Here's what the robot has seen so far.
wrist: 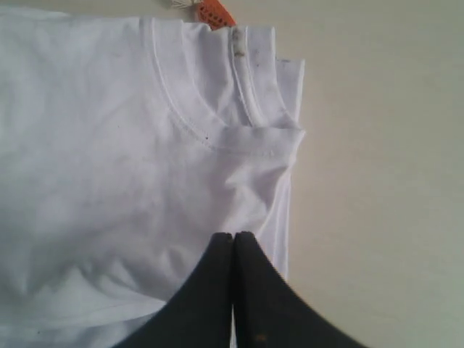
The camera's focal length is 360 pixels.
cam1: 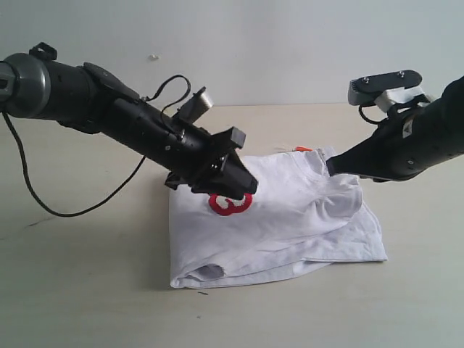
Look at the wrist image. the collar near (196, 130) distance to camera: 0.231 metres
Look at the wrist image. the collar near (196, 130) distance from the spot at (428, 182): 0.151 metres
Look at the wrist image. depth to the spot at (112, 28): 0.243 metres
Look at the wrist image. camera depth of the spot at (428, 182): 0.229 metres
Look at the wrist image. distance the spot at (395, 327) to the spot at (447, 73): 0.172 metres
